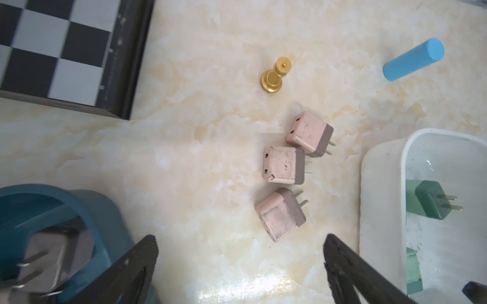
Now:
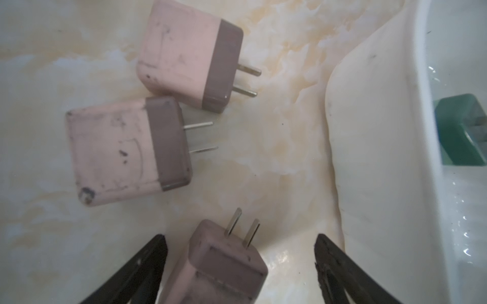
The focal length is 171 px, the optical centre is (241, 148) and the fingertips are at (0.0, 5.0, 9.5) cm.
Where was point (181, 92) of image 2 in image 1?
[307, 148]
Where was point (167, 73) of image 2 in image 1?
[304, 140]
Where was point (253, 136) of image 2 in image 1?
[323, 172]
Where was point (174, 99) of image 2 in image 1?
[304, 150]
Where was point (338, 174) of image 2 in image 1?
[362, 203]
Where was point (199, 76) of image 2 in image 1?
[315, 144]
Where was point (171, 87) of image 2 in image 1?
[303, 146]
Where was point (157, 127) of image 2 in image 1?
[297, 159]
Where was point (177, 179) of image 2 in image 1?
[300, 181]
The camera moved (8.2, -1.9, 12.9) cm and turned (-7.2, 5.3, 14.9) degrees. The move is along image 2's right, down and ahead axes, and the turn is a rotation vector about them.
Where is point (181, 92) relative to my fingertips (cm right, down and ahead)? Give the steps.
Same point in image 1: (307, 148)
Lens distortion: small
Without the rotation = (307, 148) rotated by (7.2, -5.3, -14.9) degrees = (285, 112)
Disparity in x = 285 - 181 = 104 px
Pixels from centre = 285 - 241 = 44 px
Depth = (focal length * move right - pixels from centre * move ahead) / disparity = (171 * 8.2 - 44 * 12.9) / 104 = (1402.2 - 567.6) / 104 = 834.6 / 104 = 8.0 cm
Right of the camera = (x - centre x) * depth / focal length = (181 - 241) * 8.0 / 171 = -2.8 cm
Down from the camera = (y - centre y) * depth / focal length = (92 - 148) * 8.0 / 171 = -2.6 cm
From the fingertips = (right, down, depth) - fingertips = (-2.8, -2.6, 8.0) - (0.0, 5.0, 9.5) = (-2.8, -7.6, -1.5) cm
Between the fingers? no
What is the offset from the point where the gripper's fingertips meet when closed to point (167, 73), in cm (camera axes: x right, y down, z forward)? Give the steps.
Same point in image 1: (304, 140)
Lens distortion: small
Without the rotation = (304, 140) rotated by (7.2, -5.3, -14.9) degrees = (281, 105)
Disparity in x = 281 - 167 = 114 px
Pixels from centre = 281 - 241 = 40 px
Depth = (focal length * move right - pixels from centre * move ahead) / disparity = (171 * 8.2 - 40 * 12.9) / 114 = (1402.2 - 516) / 114 = 886.2 / 114 = 7.8 cm
Right of the camera ≈ -3.4 cm
Down from the camera ≈ -3.2 cm
From the fingertips = (right, down, depth) - fingertips = (-3.4, -3.2, 7.8) - (0.0, 5.0, 9.5) = (-3.4, -8.2, -1.7) cm
Between the fingers? no
